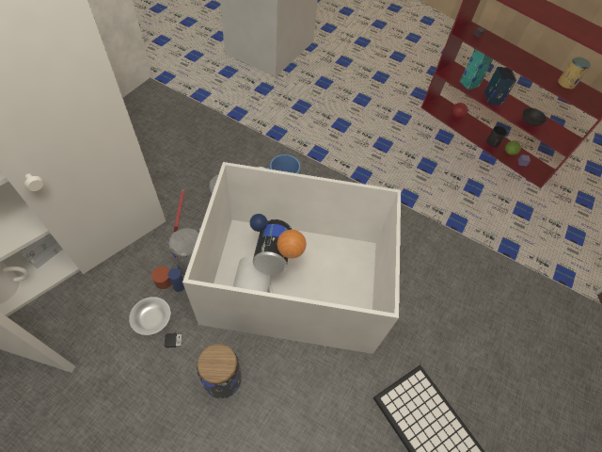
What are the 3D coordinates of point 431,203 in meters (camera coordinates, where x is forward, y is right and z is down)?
(1.983, 0.615, -0.104)

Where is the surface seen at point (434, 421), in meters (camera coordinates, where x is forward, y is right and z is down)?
(0.863, 0.274, 0.401)

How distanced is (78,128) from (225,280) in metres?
0.46

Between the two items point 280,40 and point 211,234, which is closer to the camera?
point 211,234

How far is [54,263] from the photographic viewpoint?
1.00 meters

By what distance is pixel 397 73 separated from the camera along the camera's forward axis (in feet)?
8.23

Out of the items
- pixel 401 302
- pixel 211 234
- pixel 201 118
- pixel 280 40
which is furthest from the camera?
pixel 280 40

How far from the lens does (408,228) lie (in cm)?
114.2

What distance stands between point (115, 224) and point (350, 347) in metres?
0.60

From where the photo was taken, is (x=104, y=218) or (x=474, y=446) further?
(x=104, y=218)

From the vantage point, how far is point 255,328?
91.8 centimetres

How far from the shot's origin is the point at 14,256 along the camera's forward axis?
1004mm

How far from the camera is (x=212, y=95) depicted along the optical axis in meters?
2.29

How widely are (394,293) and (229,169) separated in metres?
0.45

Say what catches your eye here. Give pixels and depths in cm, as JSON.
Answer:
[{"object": "cylinder", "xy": [176, 280], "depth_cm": 94.4}, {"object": "jar", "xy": [219, 371], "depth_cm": 77.6}, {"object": "plug", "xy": [172, 340], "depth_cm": 92.2}, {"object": "mug", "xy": [9, 281], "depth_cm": 93.1}]

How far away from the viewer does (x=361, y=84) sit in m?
2.43

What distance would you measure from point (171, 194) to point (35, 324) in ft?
1.45

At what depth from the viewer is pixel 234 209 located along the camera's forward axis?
1071 millimetres
